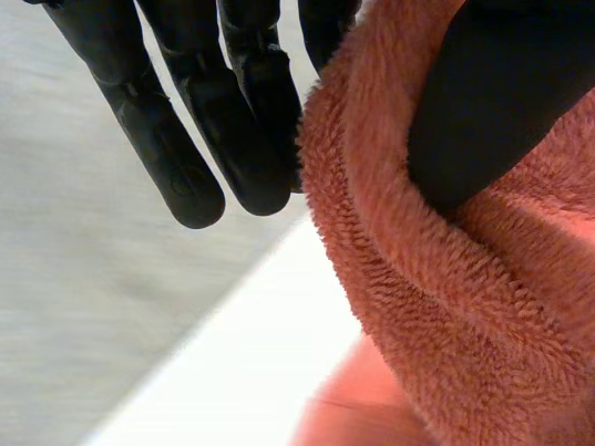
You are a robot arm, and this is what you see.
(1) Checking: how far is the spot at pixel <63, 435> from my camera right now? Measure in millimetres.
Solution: 504
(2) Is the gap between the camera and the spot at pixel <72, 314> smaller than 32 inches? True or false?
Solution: true
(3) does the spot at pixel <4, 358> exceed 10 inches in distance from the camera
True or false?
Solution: true
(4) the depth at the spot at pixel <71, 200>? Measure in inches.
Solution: 21.3
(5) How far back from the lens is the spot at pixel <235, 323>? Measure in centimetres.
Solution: 54.3
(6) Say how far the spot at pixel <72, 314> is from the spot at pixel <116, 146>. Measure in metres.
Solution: 0.219
